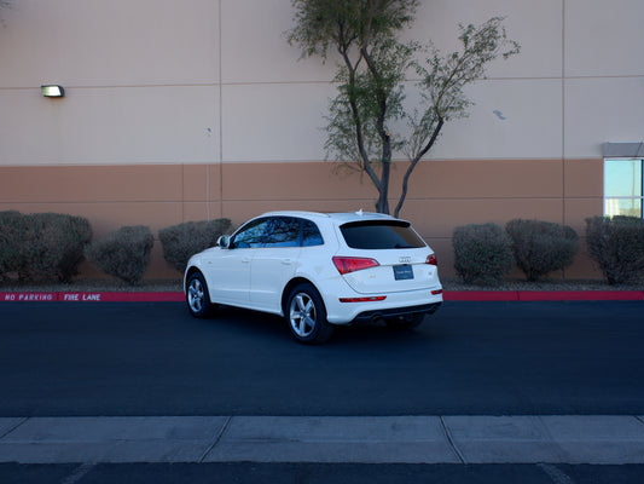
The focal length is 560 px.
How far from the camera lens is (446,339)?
764cm

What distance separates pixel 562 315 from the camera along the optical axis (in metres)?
9.50

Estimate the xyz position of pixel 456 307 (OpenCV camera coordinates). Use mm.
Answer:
(2447, 1201, 10281)

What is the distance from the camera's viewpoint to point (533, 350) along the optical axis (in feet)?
23.0

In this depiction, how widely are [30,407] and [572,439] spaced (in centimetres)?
454

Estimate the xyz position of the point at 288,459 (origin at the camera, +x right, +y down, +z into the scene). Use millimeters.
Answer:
(-235, 1510, 3929)

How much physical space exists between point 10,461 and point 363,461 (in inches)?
96.6

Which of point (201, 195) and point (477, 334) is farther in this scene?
point (201, 195)

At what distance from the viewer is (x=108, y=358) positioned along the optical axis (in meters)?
6.73

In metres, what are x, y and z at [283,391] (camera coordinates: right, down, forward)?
(-0.37, 1.43, 5.40)

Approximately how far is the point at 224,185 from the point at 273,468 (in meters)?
11.4

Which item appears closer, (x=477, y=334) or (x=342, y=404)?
(x=342, y=404)

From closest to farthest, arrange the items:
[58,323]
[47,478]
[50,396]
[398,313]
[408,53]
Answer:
1. [47,478]
2. [50,396]
3. [398,313]
4. [58,323]
5. [408,53]

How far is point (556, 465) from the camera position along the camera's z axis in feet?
12.5

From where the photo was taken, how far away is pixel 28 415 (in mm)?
4829

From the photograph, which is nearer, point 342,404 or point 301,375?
point 342,404

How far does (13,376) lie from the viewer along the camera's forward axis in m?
6.00

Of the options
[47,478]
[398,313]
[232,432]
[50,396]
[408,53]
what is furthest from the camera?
[408,53]

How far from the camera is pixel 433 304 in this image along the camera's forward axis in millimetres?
7331

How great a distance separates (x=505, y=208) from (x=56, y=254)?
10.7 metres

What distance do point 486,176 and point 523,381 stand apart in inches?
362

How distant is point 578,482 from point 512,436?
0.75 metres

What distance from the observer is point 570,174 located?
46.0ft
